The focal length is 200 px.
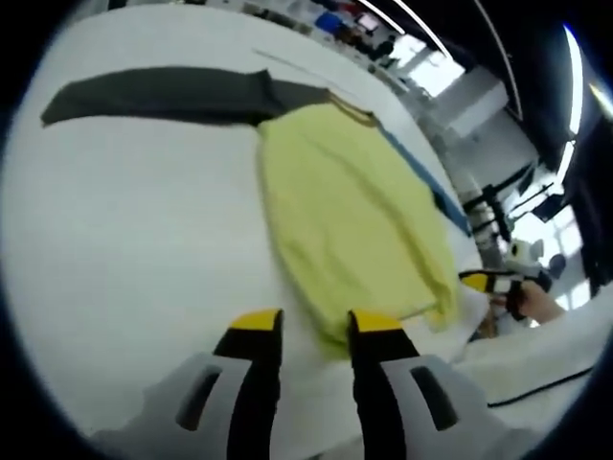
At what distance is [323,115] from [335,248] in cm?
20.8

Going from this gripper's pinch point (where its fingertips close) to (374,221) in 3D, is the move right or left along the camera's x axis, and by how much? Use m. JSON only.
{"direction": "right", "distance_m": 0.067}

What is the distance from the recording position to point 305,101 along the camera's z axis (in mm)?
265

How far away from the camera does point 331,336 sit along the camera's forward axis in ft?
0.433

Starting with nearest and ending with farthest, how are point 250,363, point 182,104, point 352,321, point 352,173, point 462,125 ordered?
point 250,363, point 352,321, point 182,104, point 352,173, point 462,125

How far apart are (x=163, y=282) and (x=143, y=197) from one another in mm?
59

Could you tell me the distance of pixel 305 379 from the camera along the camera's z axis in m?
0.107

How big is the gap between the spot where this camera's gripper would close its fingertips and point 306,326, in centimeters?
2.0

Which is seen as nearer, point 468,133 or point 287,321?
point 287,321

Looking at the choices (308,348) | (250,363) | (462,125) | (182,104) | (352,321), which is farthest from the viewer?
(462,125)

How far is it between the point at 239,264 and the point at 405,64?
6.311m

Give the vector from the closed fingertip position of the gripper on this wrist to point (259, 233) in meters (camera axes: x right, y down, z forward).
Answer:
(-0.037, -0.044, 0.015)

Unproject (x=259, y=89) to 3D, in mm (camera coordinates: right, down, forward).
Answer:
(-73, -177, 217)

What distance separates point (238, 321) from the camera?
0.291 feet

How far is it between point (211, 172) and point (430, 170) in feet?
1.845

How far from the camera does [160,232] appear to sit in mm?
99

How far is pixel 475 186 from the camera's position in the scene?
160.8 cm

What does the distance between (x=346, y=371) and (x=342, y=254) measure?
0.316 ft

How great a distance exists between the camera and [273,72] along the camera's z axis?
0.269 m

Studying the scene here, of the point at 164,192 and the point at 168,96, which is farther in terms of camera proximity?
the point at 168,96

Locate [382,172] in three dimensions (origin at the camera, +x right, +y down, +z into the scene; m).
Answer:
(0.100, -0.076, 0.282)

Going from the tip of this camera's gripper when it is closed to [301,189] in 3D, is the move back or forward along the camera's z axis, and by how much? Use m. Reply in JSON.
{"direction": "forward", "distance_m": 0.046}

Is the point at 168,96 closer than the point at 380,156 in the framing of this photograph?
Yes

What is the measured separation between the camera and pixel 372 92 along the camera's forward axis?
0.576 meters

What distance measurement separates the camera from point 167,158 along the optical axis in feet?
0.389

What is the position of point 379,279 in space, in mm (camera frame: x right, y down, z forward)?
(60, 51, 178)

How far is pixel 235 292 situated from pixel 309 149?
0.161 metres
